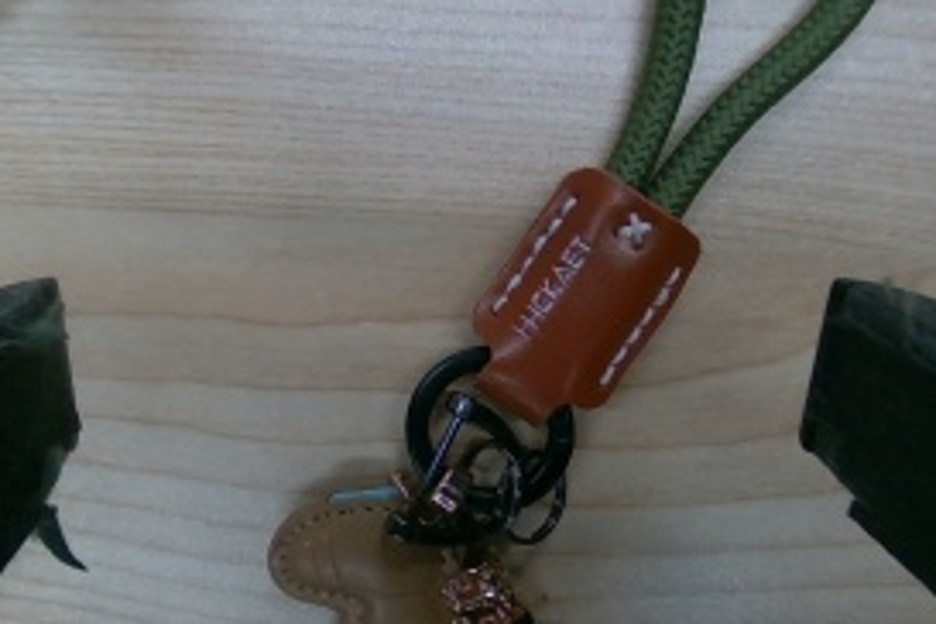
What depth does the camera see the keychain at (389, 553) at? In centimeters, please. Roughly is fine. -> 13 cm
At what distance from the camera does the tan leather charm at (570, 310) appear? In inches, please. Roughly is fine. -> 4 in
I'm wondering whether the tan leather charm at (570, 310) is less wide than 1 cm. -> No
